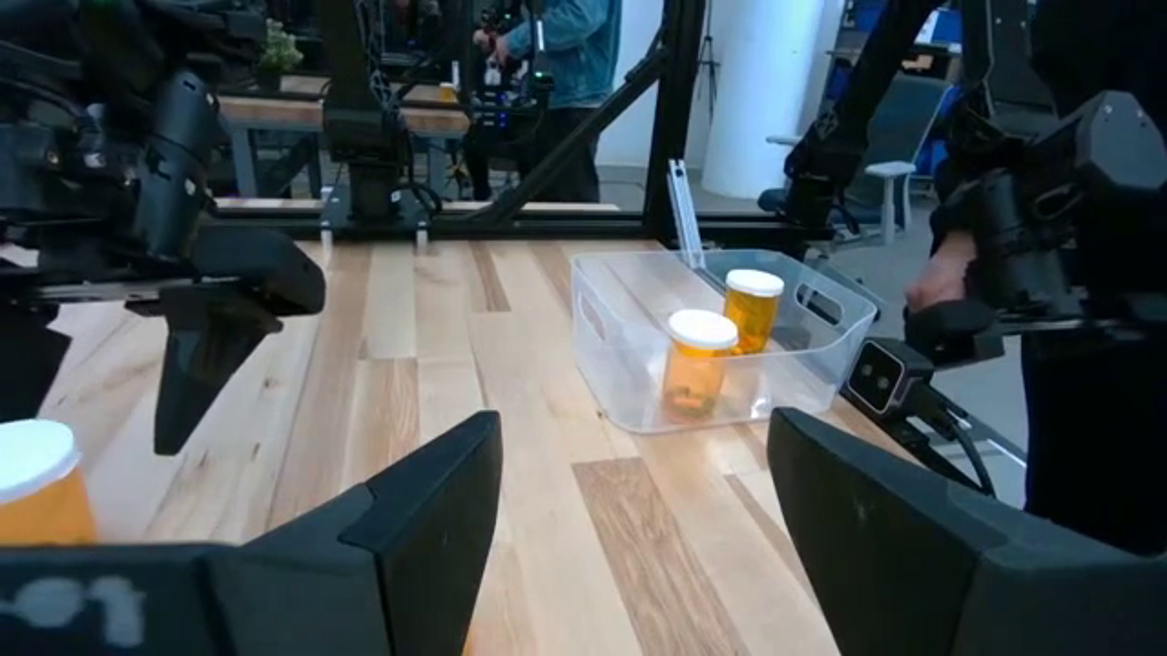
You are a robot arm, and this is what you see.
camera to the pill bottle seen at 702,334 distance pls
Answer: 0.386 m
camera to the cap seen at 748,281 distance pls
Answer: 0.445 m
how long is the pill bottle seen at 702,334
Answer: 0.075 m
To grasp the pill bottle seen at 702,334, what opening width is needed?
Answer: 0.037 m
